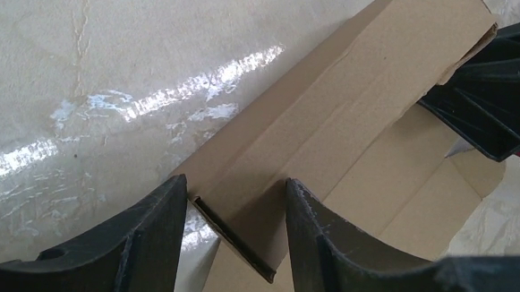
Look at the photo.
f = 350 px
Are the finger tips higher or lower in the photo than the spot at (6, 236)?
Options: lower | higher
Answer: higher
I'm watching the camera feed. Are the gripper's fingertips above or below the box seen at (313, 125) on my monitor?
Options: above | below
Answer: below
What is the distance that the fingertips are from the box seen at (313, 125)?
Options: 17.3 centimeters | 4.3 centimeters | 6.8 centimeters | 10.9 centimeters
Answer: 4.3 centimeters
